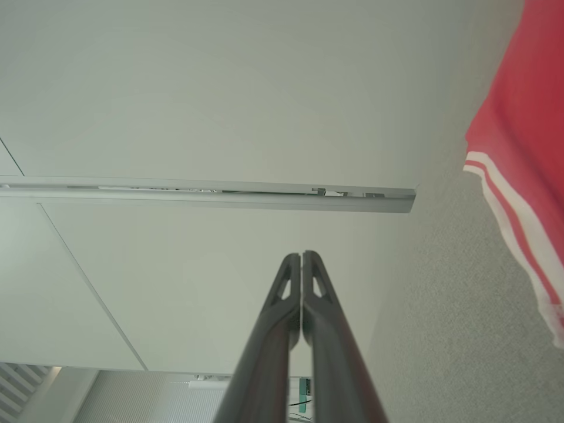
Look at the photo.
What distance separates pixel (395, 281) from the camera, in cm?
about 45.4 centimeters
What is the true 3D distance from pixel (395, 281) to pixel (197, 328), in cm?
about 86.5 centimeters
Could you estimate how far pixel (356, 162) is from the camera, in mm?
about 677 millimeters
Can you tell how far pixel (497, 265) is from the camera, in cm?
about 20.5 centimeters
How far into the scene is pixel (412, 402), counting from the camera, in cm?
about 33.6 centimeters
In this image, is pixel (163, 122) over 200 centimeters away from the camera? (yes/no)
no
